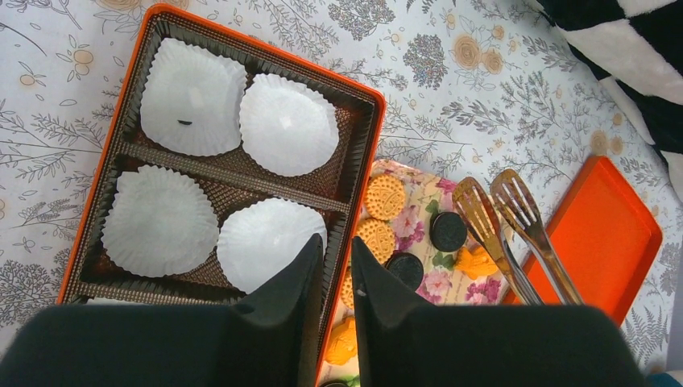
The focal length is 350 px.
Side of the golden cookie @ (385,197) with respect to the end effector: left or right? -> Right.
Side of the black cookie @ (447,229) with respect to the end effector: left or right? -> Right.
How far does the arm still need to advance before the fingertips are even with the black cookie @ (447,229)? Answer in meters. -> 0.142 m.
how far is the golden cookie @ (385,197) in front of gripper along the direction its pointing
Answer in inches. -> 5.9 in.
